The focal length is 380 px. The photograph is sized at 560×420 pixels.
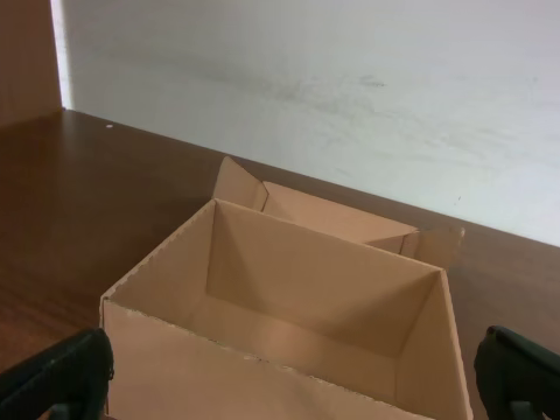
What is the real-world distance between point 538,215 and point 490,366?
596mm

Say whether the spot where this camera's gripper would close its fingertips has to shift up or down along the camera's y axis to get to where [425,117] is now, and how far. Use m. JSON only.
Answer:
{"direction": "up", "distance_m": 0.172}

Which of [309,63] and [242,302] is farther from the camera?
[309,63]

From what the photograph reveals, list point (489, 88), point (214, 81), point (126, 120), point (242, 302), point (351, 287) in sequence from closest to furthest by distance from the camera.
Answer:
point (351, 287)
point (242, 302)
point (489, 88)
point (214, 81)
point (126, 120)

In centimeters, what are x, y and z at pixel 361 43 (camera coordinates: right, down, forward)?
(11.6, -23.7, 53.4)

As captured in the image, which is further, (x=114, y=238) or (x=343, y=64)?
(x=343, y=64)

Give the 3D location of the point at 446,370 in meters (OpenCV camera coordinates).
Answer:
(0.094, 0.090, 0.207)

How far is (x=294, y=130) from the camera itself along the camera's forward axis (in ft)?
2.031

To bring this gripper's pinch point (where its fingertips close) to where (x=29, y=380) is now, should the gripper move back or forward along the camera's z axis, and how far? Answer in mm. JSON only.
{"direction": "back", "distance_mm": 25}

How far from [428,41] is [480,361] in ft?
1.701

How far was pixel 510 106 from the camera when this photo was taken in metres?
0.512

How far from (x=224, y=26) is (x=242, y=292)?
427mm

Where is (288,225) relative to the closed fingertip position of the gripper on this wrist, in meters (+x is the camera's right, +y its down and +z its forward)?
(0.003, -0.022, 0.203)

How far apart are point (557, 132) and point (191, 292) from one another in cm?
53.2

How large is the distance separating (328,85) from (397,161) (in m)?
0.160

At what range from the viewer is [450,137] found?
21.79 inches

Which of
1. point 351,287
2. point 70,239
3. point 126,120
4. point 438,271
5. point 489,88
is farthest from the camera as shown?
point 126,120

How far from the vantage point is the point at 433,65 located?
0.519 m

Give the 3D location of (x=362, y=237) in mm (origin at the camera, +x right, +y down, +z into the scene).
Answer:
(99, 33, 448)

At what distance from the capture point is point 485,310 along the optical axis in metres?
0.403

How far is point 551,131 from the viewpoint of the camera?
510mm

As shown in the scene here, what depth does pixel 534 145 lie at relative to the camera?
1.718 ft

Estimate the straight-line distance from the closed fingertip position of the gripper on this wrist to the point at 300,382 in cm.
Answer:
9.6

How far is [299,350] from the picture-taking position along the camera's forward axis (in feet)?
1.030

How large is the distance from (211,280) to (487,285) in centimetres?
33.1

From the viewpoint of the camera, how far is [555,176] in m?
0.534
